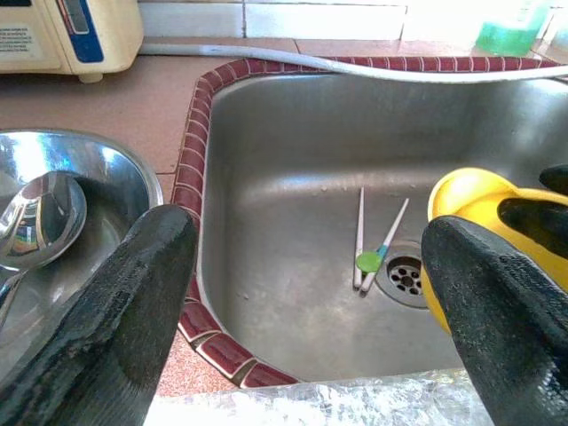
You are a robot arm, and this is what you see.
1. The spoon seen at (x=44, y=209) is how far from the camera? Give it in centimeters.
17.1 cm.
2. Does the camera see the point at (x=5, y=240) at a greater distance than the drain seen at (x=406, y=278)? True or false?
False.
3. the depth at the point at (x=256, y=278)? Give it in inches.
14.0 in.
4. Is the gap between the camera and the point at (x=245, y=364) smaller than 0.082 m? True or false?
False.
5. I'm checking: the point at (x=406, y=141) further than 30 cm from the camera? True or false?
True.
